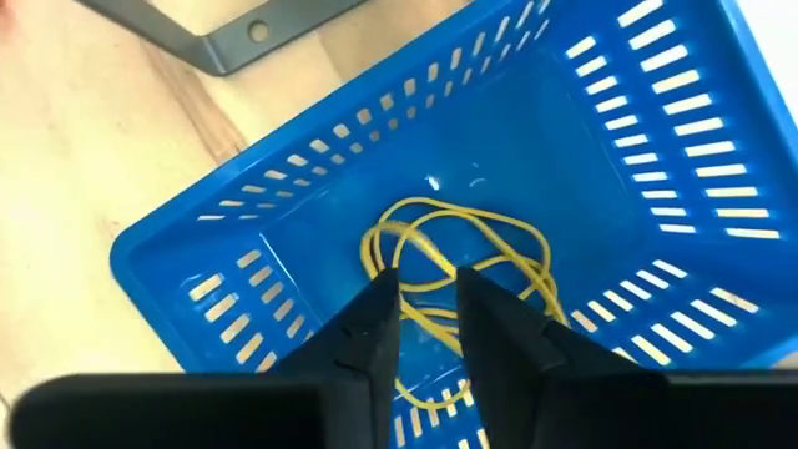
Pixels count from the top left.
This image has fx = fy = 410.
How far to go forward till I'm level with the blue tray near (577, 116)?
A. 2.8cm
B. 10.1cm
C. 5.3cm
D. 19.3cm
C

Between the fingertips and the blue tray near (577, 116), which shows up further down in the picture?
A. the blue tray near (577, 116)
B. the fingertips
B

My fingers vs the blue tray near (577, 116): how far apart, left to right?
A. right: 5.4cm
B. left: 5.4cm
A

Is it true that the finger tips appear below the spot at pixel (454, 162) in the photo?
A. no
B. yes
B

